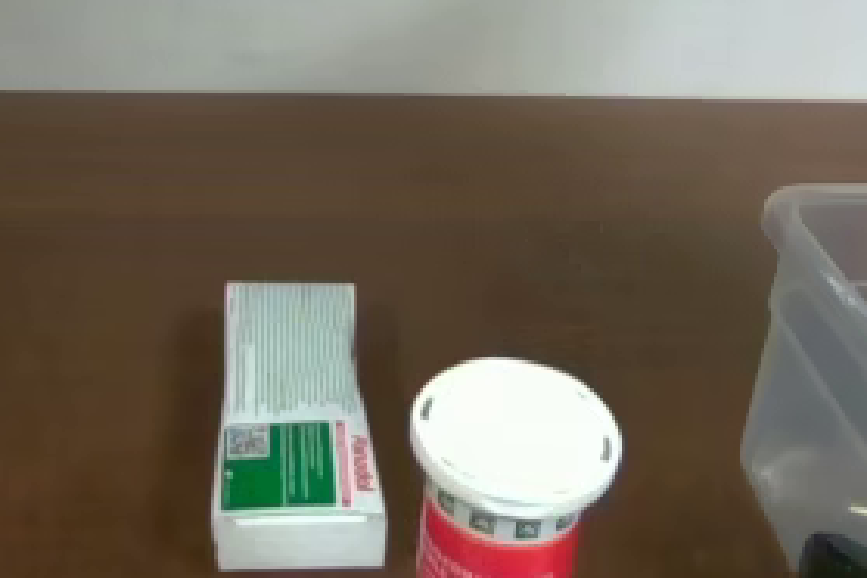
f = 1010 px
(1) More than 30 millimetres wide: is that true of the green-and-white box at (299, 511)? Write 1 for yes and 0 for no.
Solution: 1
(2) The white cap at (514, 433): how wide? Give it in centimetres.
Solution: My estimate is 3.2 centimetres.
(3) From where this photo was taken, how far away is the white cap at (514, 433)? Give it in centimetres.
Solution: Roughly 16.2 centimetres from the viewpoint.
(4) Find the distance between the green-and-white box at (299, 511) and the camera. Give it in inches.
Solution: The green-and-white box at (299, 511) sits about 11.6 inches away.
